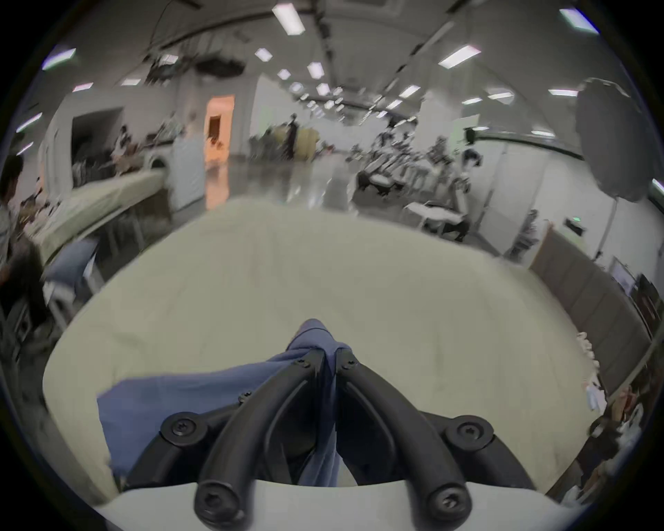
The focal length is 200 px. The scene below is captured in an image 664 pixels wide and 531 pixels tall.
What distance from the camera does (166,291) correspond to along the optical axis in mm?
342

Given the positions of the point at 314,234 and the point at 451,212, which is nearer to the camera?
the point at 314,234

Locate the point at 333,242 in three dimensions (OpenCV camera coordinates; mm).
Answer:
(3, -78, 649)

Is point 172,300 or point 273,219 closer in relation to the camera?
point 172,300

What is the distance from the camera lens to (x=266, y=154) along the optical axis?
18.496 ft

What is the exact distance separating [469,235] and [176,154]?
4226 mm

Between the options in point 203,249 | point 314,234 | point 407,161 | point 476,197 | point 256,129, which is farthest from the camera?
point 256,129

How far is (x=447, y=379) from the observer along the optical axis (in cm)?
28.6

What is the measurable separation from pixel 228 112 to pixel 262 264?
24.887 feet

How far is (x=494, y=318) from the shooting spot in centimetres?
44.4

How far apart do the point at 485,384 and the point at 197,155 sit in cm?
291.1

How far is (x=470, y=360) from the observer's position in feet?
1.056

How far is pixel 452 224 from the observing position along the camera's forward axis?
2.206 m

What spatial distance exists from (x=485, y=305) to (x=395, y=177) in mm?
4691

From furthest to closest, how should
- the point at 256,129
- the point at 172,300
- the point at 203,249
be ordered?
the point at 256,129 > the point at 203,249 > the point at 172,300

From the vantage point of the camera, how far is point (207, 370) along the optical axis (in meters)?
0.240

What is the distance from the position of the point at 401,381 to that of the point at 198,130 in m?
8.458

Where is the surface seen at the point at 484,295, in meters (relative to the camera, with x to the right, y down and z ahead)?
(0.521, 0.101, 0.537)

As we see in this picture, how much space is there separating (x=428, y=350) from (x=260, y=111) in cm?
781.6

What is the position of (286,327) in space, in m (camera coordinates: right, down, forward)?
(-0.084, 0.113, 0.344)

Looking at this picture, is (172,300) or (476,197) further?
(476,197)

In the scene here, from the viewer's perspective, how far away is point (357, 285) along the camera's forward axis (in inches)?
18.88

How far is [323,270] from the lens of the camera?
1.676 ft
